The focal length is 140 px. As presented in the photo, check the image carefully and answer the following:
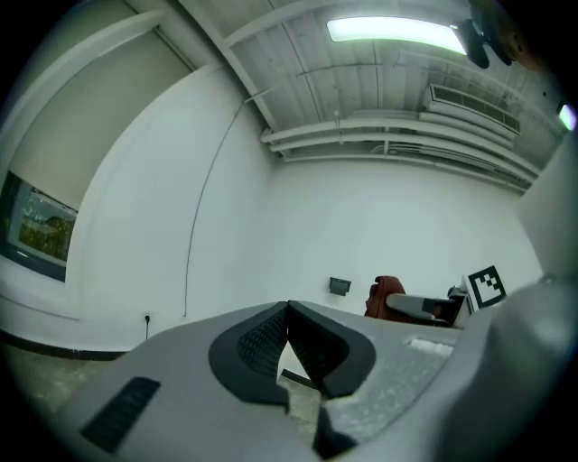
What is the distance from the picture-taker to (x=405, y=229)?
1.08 metres

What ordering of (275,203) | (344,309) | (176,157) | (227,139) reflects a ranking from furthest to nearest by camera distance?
(275,203) > (227,139) > (344,309) > (176,157)

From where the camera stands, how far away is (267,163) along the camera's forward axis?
6.132ft

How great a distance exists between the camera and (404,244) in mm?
1042

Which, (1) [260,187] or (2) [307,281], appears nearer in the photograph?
(2) [307,281]

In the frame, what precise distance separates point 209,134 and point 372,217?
177.3 centimetres

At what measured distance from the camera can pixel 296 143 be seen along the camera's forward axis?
1.59 meters

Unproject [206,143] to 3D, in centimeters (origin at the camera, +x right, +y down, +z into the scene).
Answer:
(-74.9, -80.8, 101.6)

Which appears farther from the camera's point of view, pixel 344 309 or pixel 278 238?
pixel 278 238

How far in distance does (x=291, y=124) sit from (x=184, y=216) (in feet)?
5.93

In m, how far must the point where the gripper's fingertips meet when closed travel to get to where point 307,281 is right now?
1.25

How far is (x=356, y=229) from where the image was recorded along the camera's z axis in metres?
1.27

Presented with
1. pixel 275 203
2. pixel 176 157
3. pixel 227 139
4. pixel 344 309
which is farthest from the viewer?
pixel 275 203

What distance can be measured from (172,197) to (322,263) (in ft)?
4.65

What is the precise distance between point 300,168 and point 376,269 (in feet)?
5.21

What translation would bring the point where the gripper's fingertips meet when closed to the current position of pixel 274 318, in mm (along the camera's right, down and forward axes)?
(-18, 6, -27)

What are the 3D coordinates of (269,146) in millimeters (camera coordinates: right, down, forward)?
(-276, -1267, 1827)

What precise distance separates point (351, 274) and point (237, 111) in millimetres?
2133

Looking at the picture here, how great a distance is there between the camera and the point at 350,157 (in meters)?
1.53

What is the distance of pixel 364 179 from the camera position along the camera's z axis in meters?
1.42

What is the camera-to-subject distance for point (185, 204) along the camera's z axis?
37.60 inches

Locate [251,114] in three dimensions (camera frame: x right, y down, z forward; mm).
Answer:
(-476, -1533, 1420)

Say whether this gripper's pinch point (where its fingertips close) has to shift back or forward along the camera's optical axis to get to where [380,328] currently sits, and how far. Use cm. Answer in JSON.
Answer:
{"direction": "back", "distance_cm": 5.3}

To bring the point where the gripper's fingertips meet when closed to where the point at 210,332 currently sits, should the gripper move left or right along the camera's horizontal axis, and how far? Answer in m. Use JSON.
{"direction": "left", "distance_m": 0.048}

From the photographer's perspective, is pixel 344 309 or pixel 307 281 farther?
pixel 307 281

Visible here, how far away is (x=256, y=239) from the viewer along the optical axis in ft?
5.45

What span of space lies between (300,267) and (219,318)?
1.32 m
